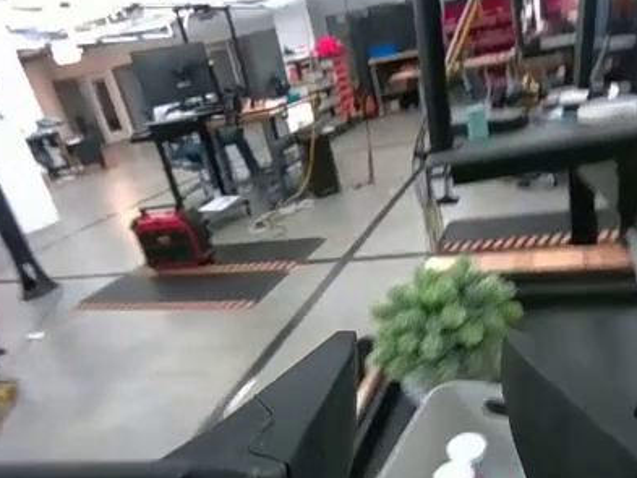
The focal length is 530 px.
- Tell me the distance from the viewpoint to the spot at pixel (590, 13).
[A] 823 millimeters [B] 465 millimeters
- A
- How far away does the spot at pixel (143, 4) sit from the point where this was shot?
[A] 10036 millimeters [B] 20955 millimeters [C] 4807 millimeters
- C
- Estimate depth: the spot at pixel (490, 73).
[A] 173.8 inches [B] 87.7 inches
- A
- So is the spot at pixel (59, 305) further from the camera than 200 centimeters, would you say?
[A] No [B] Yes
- B
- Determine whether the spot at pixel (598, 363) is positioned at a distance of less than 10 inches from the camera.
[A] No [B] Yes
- A
